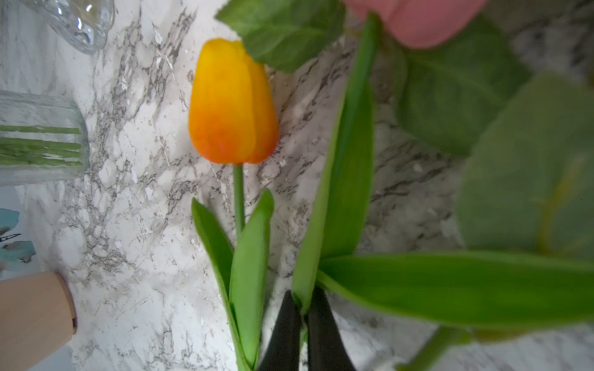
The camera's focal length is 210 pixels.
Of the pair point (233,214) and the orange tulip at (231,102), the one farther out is point (233,214).
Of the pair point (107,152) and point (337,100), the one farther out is point (107,152).
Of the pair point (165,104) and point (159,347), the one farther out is point (159,347).
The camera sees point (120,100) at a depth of 16.6 centimetres.
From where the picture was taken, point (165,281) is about 16.8 centimetres away.
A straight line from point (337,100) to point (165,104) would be 11.9 centimetres long.
